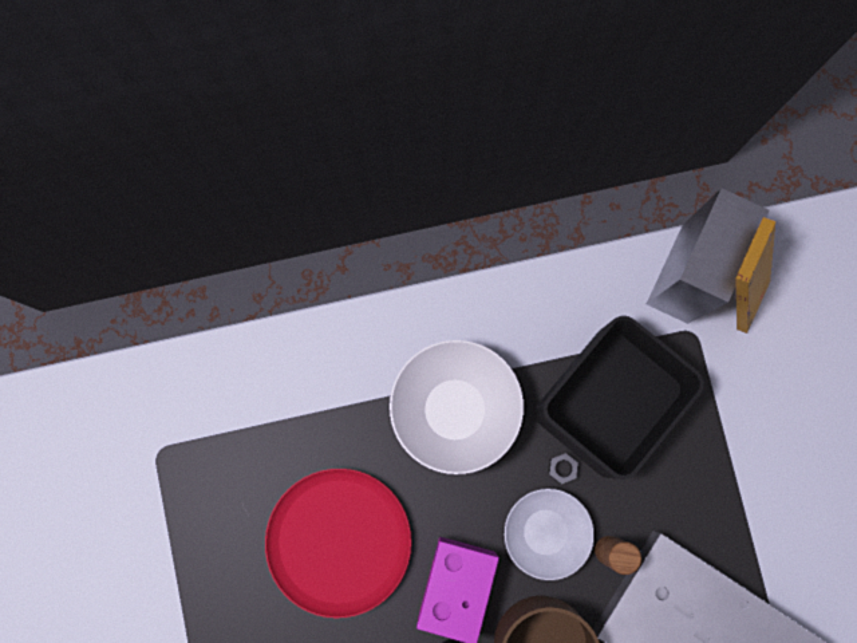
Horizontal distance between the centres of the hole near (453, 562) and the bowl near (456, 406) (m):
0.141 metres
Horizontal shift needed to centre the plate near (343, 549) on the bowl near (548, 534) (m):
0.200 metres
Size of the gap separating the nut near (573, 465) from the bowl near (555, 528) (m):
0.012 metres
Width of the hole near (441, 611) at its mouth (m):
0.017 metres
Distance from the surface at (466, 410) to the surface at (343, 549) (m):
0.180 metres
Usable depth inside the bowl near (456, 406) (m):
0.058 metres
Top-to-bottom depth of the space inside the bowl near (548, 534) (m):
0.024 metres
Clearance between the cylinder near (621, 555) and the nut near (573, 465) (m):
0.063 metres
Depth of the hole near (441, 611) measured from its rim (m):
0.008 metres
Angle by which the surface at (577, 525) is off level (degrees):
48 deg
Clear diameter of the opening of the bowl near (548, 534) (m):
0.081 metres
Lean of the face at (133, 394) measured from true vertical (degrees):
90 deg
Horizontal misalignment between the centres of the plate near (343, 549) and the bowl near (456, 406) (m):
0.169 metres
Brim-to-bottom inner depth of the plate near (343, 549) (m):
0.013 metres
